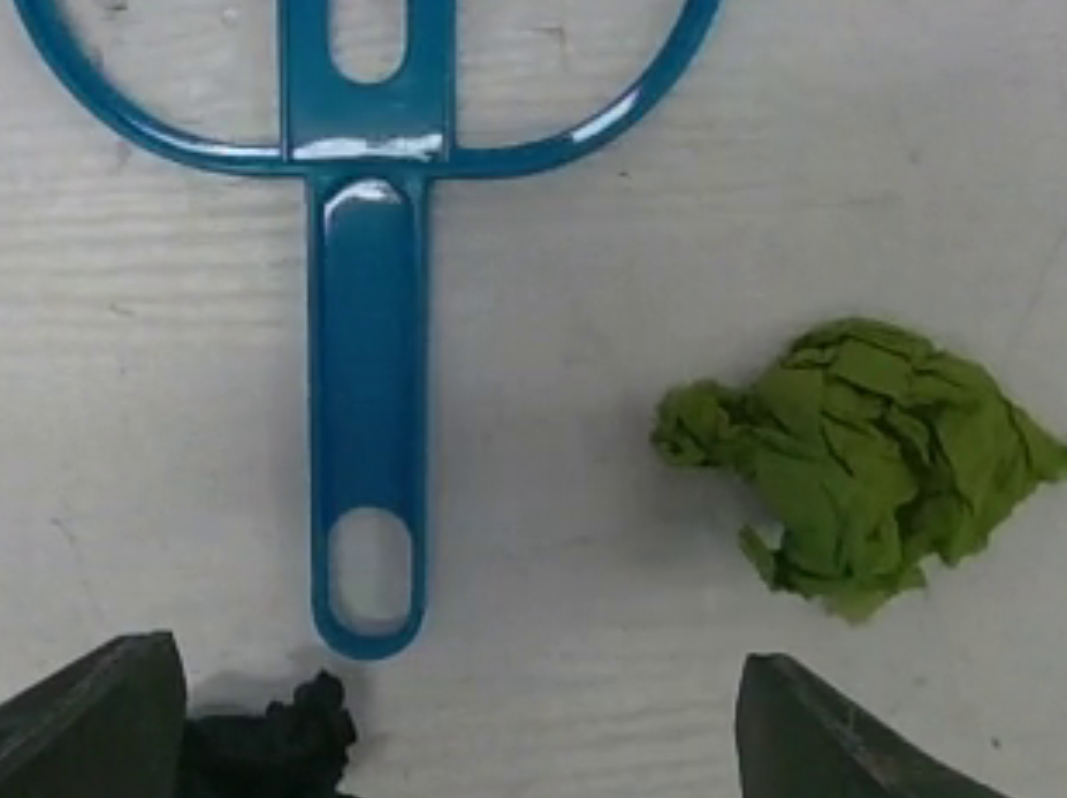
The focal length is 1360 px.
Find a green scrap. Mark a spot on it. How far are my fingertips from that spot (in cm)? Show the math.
Where the fingertips would meet: pixel (451, 680), depth: about 14.9 cm
Green scrap: pixel (875, 440), depth: about 20.1 cm
Ahead = object depth - fingertip depth = 20.1 - 14.9 = 5.2 cm
Right of the fingertips: about 6.1 cm
Down from the fingertips: about -2.9 cm
Distance = sqrt(ahead^2 + right^2 + down^2) = sqrt(5.2^2 + 6.1^2 + (-2.9)^2) = 8.5 cm
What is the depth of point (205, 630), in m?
0.23
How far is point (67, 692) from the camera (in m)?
0.12
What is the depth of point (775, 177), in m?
0.21
